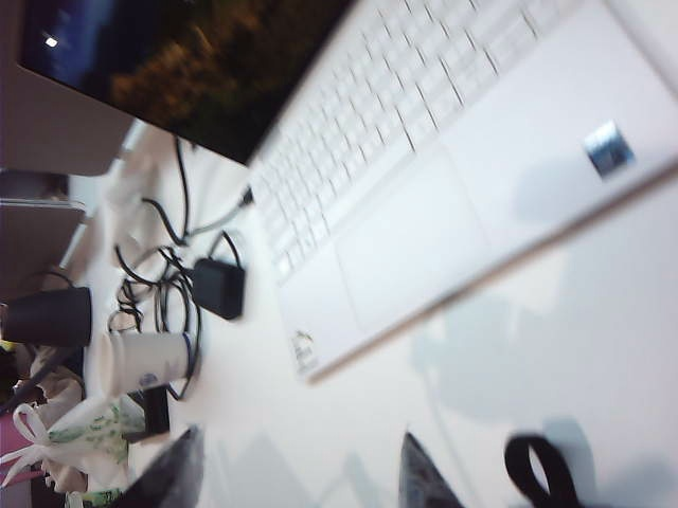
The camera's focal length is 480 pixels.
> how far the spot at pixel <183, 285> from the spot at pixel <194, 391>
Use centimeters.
~13.0cm
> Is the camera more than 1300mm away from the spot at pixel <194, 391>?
no
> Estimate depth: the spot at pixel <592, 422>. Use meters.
~0.194m
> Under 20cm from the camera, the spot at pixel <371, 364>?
no
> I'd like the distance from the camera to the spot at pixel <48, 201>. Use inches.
~41.6in
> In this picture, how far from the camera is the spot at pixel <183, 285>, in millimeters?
~607mm
